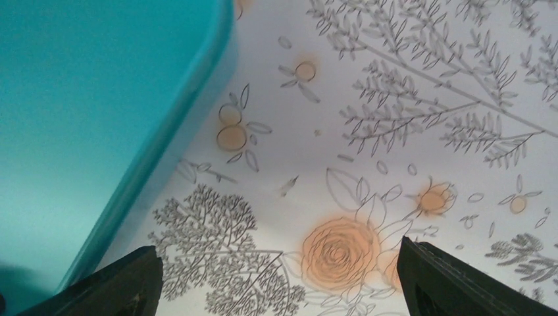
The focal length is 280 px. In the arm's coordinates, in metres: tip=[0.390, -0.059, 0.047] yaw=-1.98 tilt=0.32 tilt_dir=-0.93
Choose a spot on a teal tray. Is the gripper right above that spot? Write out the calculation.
Teal tray: pixel (117, 66)
Where the gripper would land: (273, 220)
Error right in the picture: about -0.061 m
Error up in the picture: about 0.068 m
Picture right, in the arm's axes = (cos(yaw), sin(yaw)) = (cos(-1.98), sin(-1.98)) = (-0.398, -0.917)
Picture up, in the arm's axes = (-sin(yaw), cos(yaw)) = (0.917, -0.398)
Move = error right * picture right + error up * picture up = -0.061 * (-0.398, -0.917) + 0.068 * (0.917, -0.398) = (0.087, 0.029) m
Goal = tip + move = (0.390, -0.059) + (0.087, 0.029) = (0.477, -0.030) m
Distance to move = sqrt(0.087^2 + 0.029^2) = 0.092 m
Lined up (within 0.02 m)? 0.092 >= 0.02, so no
